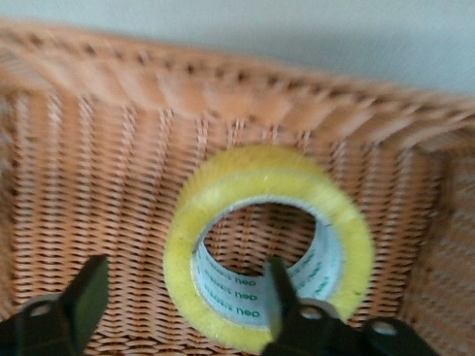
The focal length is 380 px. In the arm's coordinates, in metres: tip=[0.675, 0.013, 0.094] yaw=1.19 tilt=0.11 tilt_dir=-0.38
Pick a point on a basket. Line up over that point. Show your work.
Basket: pixel (50, 141)
Where the gripper would land: (190, 251)
Offset right in the picture ≈ -0.091 m
Offset up in the picture ≈ 0.049 m
Picture right, in the arm's axes = (cos(yaw), sin(yaw)) = (cos(1.19), sin(1.19)) = (0.372, 0.928)
Picture up, in the arm's axes = (-sin(yaw), cos(yaw)) = (-0.928, 0.372)
Move = offset right · picture right + offset up · picture up = -0.091 · (0.372, 0.928) + 0.049 · (-0.928, 0.372) = (-0.079, -0.066) m
New position = tip + move = (0.675, 0.013) + (-0.079, -0.066) = (0.596, -0.053) m
Length of the move = √((-0.079)² + (-0.066)²) = 0.103 m
Already lined up (within 0.02 m)? 0.103 ≥ 0.02, so no
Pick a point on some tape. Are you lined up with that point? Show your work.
Tape: pixel (220, 301)
Where the gripper would land: (190, 251)
Offset right in the picture ≈ 0.016 m
Offset up in the picture ≈ -0.040 m
Picture right, in the arm's axes = (cos(yaw), sin(yaw)) = (cos(1.19), sin(1.19)) = (0.372, 0.928)
Picture up, in the arm's axes = (-sin(yaw), cos(yaw)) = (-0.928, 0.372)
Move = offset right · picture right + offset up · picture up = 0.016 · (0.372, 0.928) + (-0.040) · (-0.928, 0.372) = (0.043, 0.000) m
New position = tip + move = (0.675, 0.013) + (0.043, 0.000) = (0.718, 0.013) m
Length of the move = √(0.043² + 0.000²) = 0.043 m
Lined up (within 0.02 m)? 0.043 ≥ 0.02, so no
